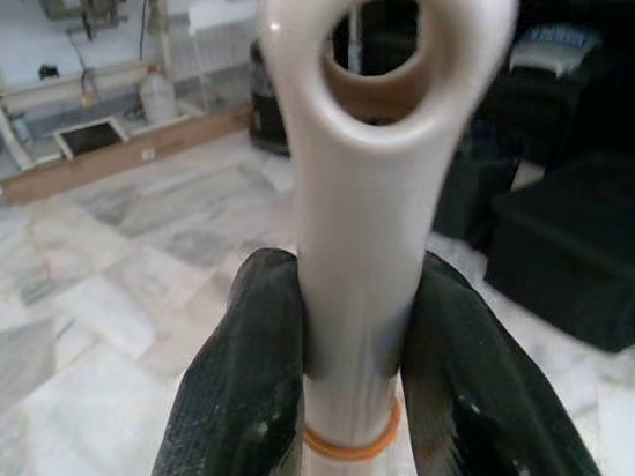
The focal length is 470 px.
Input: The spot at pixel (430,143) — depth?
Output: 6.2 cm
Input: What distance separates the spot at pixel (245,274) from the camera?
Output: 8.5 cm
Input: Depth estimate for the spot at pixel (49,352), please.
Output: 105.8 cm
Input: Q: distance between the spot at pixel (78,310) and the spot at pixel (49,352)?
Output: 13.5 cm
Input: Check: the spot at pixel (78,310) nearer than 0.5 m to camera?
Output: No
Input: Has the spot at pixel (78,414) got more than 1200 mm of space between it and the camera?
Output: No
